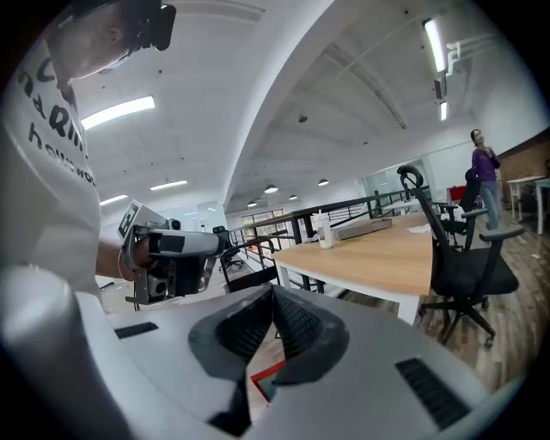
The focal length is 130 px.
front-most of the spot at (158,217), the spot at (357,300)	The spot at (158,217)
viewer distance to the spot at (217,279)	2620 mm
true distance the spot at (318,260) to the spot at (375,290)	283 mm
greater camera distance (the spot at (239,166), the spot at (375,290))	The spot at (239,166)
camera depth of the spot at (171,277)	151 mm
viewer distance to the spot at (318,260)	566 mm
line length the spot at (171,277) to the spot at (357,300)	1537 mm
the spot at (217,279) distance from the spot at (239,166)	2441 mm
